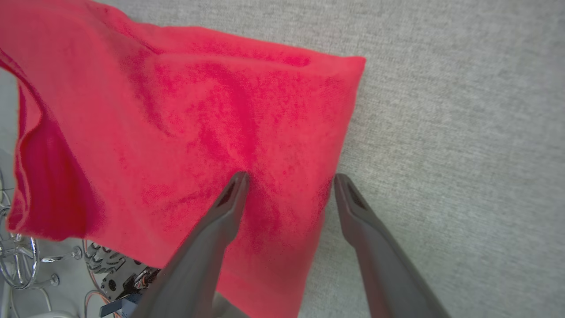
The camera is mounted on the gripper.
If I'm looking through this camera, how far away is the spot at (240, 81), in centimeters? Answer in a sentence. The distance from the camera to the spot at (240, 81) is 10.5cm.
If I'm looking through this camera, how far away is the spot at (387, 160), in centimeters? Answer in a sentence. The distance from the camera to the spot at (387, 160) is 10.6cm.
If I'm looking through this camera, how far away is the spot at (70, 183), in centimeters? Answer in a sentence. The distance from the camera to the spot at (70, 183) is 13.5cm.
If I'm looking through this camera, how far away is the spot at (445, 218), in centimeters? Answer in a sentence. The distance from the camera to the spot at (445, 218) is 10.1cm.
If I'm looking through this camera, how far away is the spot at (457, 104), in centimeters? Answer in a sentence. The distance from the camera to the spot at (457, 104) is 9.5cm.
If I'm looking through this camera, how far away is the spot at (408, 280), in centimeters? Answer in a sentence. The distance from the camera to the spot at (408, 280) is 5.8cm.
